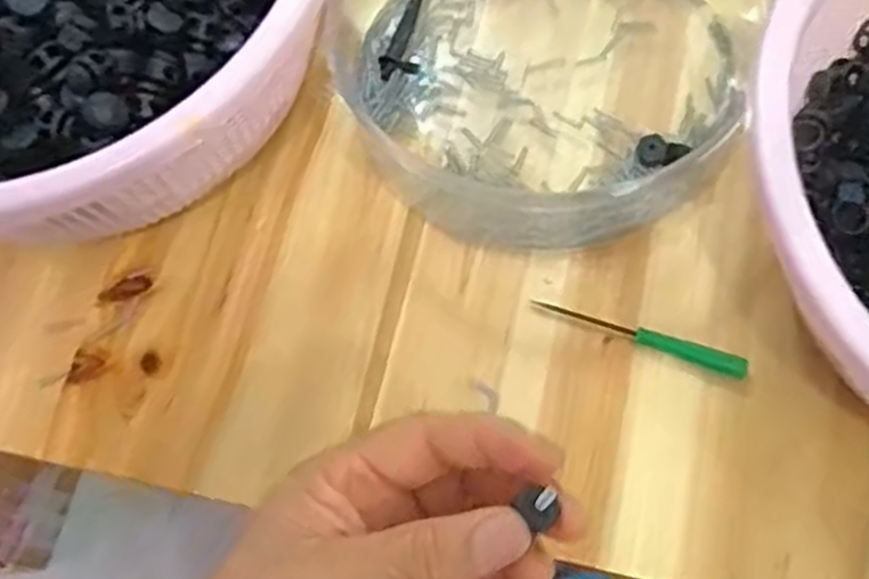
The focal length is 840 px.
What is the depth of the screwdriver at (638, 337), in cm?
37.7
